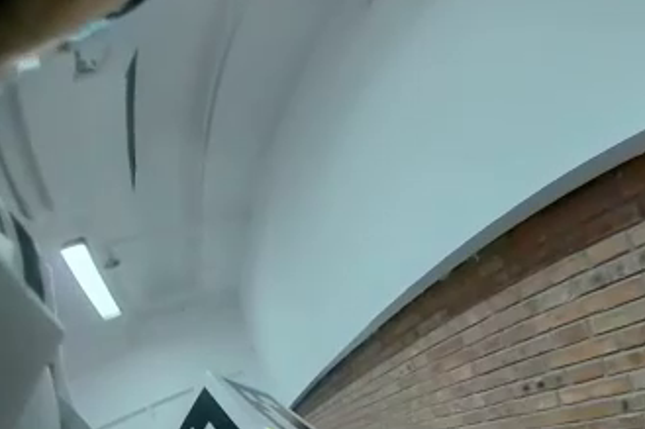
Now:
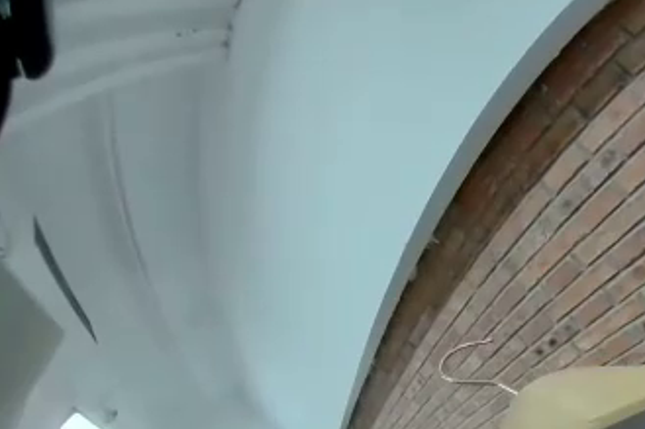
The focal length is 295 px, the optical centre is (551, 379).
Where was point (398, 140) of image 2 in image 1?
[484, 163]
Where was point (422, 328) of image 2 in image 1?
[432, 323]
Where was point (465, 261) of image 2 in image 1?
[495, 285]
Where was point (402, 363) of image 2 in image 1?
[401, 345]
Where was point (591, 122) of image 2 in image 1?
[644, 221]
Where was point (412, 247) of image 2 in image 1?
[454, 256]
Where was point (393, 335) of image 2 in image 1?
[403, 318]
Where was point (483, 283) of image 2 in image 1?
[502, 310]
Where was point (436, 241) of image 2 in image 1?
[476, 259]
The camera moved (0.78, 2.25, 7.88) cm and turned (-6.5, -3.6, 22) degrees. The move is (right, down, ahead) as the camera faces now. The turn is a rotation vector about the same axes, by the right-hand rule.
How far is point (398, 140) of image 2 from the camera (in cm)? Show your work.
In image 1: (484, 163)
Lens distortion: too large to triangulate
Depth ≈ 52.2 cm
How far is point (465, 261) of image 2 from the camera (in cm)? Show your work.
In image 1: (495, 285)
Lens distortion: too large to triangulate
Depth ≈ 81.3 cm
